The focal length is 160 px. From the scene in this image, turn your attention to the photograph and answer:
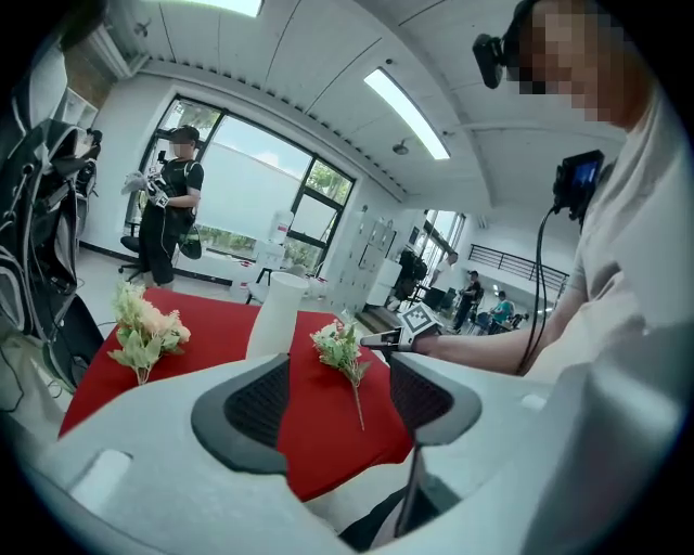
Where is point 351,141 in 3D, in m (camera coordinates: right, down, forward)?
(0.187, -2.202, 2.288)

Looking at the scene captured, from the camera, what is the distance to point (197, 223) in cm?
202.9

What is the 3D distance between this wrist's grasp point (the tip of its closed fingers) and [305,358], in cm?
40.8

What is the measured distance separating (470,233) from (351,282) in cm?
497.2

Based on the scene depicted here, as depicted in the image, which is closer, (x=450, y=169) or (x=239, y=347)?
(x=239, y=347)

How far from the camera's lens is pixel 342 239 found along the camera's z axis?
9.634 feet

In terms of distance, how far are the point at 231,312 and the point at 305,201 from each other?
2729 millimetres

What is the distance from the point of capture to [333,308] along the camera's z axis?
291.7 centimetres

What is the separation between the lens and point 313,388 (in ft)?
1.152

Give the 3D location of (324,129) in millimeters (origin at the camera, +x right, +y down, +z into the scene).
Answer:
(-251, -2292, 2100)

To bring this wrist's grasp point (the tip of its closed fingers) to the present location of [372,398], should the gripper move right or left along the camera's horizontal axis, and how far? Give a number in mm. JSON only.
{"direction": "right", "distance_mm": 77}

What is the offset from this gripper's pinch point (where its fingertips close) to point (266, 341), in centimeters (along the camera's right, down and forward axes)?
(-16.0, 8.6, 19.5)

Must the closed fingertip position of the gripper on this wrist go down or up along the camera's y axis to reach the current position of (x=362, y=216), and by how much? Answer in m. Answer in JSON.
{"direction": "up", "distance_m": 1.014}

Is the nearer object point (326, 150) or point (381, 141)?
point (381, 141)

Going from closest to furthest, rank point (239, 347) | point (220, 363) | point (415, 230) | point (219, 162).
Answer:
1. point (220, 363)
2. point (239, 347)
3. point (219, 162)
4. point (415, 230)

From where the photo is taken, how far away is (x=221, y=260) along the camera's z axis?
6.855 ft

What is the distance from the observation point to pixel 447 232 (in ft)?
16.131

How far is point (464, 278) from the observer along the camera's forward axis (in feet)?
16.037

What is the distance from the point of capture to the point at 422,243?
15.221 ft

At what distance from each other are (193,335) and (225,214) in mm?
2627

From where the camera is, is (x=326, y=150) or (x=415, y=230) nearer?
(x=326, y=150)

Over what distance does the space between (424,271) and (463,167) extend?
2265mm

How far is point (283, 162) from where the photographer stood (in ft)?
7.793

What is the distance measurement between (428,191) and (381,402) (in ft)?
11.914

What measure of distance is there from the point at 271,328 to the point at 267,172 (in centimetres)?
289.0

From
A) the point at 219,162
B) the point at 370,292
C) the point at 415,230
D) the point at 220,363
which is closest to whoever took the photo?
the point at 220,363

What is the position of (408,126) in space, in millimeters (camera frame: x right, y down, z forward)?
(842, -1843, 1547)
